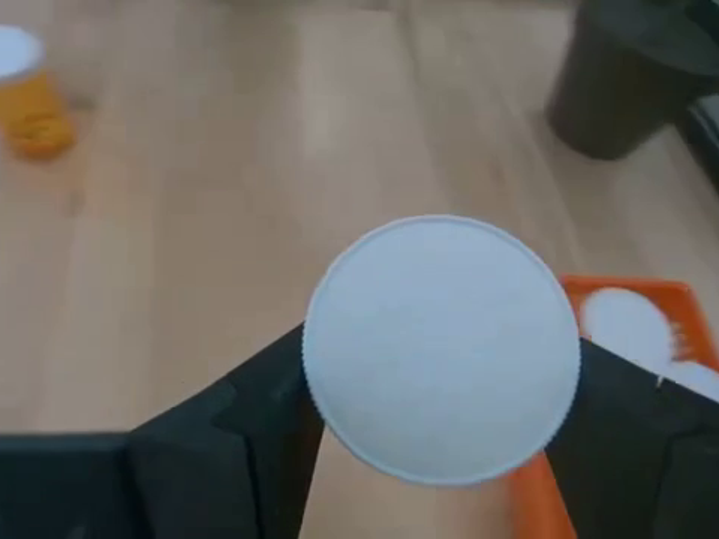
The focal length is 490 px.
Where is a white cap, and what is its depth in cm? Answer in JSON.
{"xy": [439, 348], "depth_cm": 8.0}
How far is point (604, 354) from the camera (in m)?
0.09
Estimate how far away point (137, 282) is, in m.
0.27
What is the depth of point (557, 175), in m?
0.37
